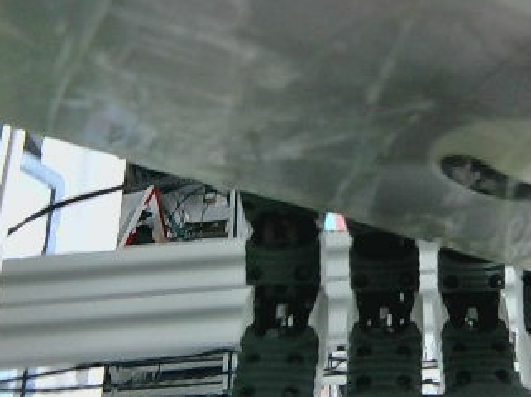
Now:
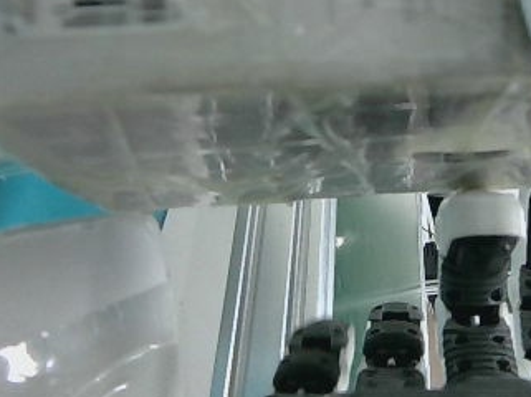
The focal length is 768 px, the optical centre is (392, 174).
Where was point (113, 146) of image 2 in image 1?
moved
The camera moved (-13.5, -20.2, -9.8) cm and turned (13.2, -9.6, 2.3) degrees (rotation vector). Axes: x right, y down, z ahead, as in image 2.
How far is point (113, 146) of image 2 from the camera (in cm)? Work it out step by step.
In image 1: it moved, so can't triangulate
Depth by eye ≈ 9.5 cm
